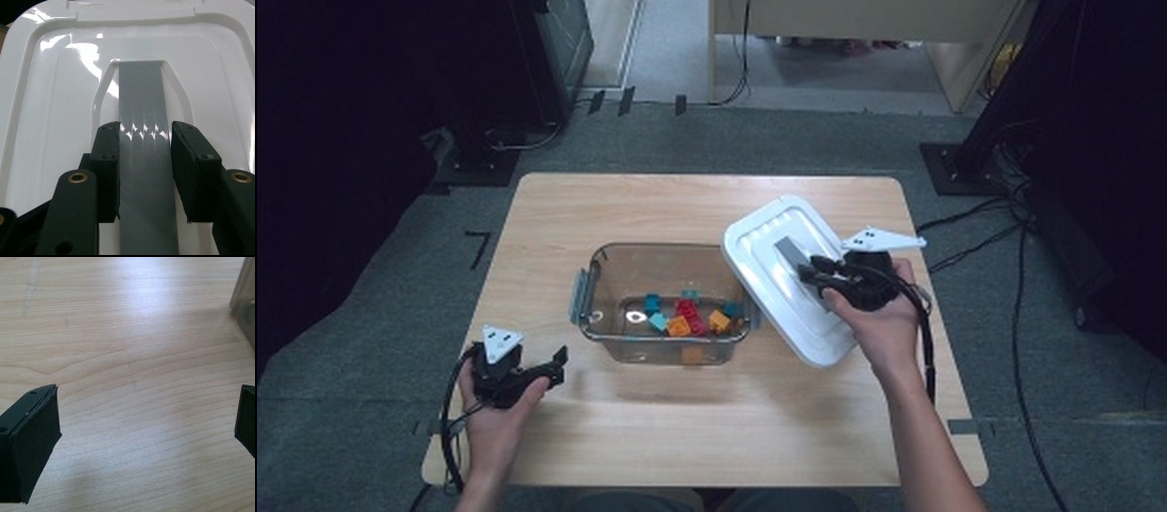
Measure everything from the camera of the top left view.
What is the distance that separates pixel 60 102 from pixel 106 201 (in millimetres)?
103

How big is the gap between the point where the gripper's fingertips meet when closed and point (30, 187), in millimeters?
68

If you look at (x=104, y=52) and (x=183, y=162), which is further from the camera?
(x=104, y=52)

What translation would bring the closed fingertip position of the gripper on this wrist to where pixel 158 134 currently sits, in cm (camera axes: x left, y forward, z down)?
(-0.7, 0.3, -0.3)

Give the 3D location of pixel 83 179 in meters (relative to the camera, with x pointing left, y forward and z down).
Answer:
(0.014, 0.071, 0.016)

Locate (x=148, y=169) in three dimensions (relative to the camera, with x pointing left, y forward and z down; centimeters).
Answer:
(-0.9, 10.1, 1.8)

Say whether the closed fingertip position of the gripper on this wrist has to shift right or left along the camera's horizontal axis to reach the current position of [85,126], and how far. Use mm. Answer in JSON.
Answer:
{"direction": "left", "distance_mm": 36}

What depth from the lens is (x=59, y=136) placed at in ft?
0.487

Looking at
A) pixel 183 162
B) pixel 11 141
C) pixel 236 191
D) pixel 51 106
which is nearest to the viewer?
pixel 236 191

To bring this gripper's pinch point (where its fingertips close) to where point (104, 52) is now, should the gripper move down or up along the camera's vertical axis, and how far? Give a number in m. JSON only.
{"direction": "up", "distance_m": 0.065}

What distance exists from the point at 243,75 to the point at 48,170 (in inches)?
5.78

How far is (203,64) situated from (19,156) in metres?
0.142

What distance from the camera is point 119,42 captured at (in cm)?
18.5

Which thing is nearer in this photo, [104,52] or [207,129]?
[207,129]

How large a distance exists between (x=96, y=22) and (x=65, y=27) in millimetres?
27

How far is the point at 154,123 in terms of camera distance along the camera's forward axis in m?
0.121

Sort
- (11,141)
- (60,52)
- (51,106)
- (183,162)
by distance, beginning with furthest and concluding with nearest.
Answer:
(60,52) → (51,106) → (11,141) → (183,162)

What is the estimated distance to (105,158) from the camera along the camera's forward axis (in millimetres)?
77

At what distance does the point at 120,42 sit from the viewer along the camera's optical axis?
18.5cm

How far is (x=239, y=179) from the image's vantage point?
70mm

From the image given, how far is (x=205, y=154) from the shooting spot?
76 millimetres

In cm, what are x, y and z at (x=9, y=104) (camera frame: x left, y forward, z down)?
(7.9, 15.4, -1.5)

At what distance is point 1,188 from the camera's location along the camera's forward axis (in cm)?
11.8

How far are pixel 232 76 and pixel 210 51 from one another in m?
0.028

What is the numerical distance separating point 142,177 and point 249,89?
11.0 cm

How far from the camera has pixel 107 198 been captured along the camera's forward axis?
7.8 centimetres
